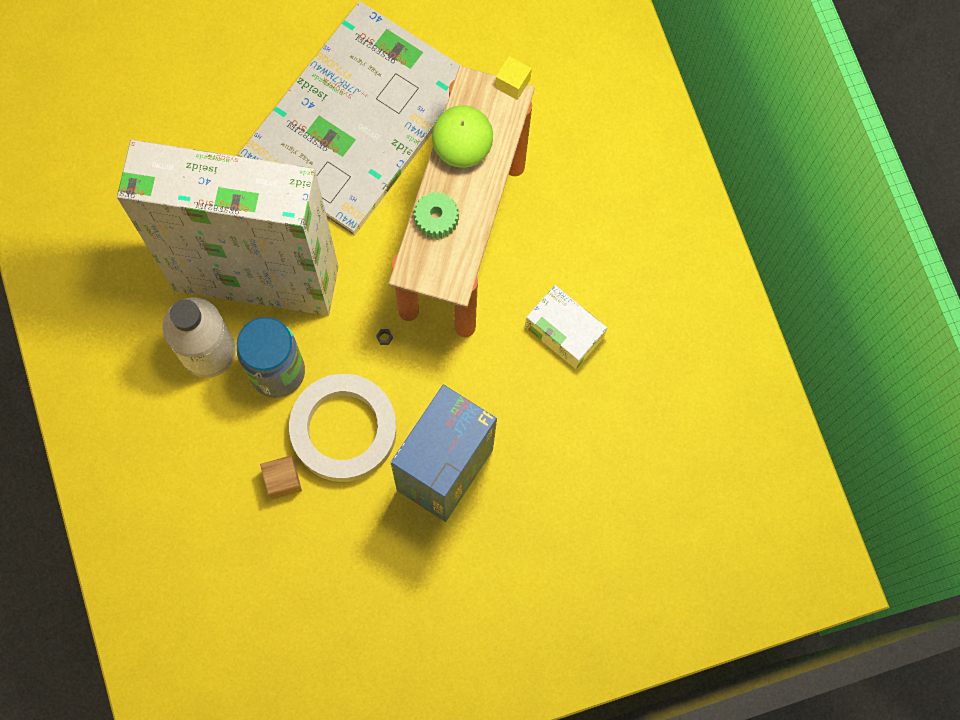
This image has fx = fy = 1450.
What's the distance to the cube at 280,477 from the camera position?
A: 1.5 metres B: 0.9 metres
A: 1.5 metres
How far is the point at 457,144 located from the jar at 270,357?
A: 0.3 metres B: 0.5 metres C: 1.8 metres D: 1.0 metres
A: 0.3 metres
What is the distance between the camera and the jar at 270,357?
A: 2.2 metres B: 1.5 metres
B: 1.5 metres
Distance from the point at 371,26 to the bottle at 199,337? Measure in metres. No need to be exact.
0.4 metres
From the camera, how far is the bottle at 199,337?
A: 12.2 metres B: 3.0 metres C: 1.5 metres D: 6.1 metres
C: 1.5 metres
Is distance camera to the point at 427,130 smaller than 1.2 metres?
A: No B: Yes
A: No
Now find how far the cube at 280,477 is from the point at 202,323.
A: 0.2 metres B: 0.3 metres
A: 0.2 metres
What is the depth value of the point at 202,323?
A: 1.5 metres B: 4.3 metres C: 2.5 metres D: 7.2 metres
A: 1.5 metres
